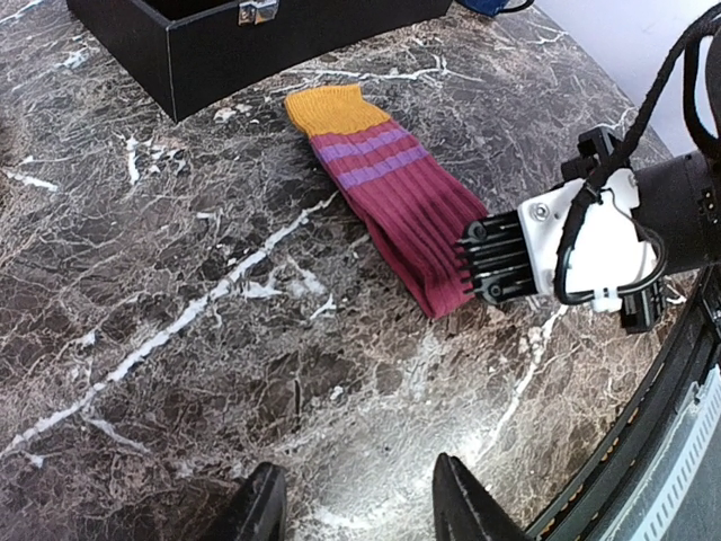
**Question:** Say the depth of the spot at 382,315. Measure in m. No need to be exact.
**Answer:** 0.21

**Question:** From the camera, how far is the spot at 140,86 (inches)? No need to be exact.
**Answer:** 9

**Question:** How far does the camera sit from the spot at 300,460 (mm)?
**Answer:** 172

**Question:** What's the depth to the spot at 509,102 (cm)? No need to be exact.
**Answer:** 34

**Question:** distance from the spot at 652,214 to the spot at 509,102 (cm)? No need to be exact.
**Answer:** 25

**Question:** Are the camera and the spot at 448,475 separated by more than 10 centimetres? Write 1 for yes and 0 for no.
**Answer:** 0

